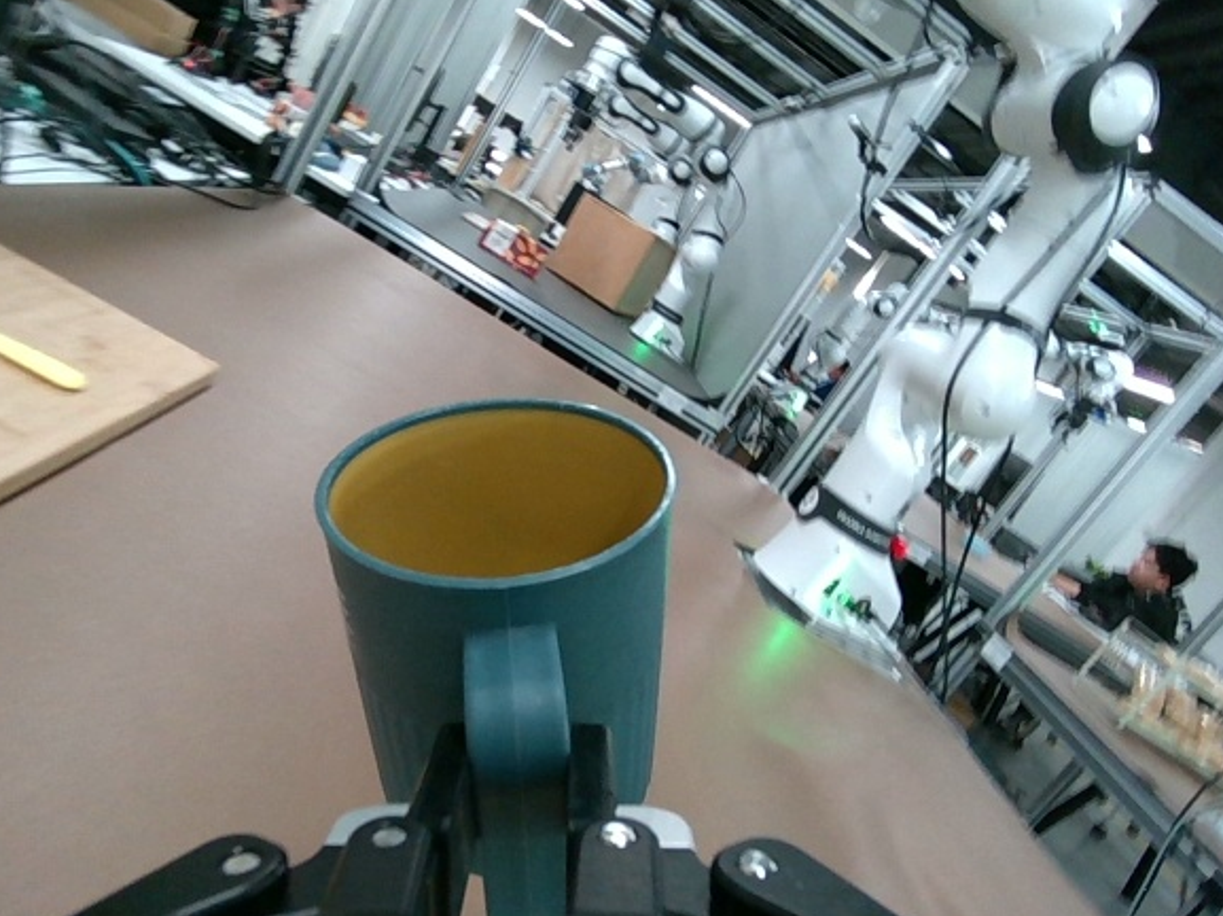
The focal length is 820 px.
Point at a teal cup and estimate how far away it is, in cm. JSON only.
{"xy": [497, 531], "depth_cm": 20.8}
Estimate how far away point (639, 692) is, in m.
0.168
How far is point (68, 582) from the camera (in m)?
0.389
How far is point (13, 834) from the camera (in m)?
0.276
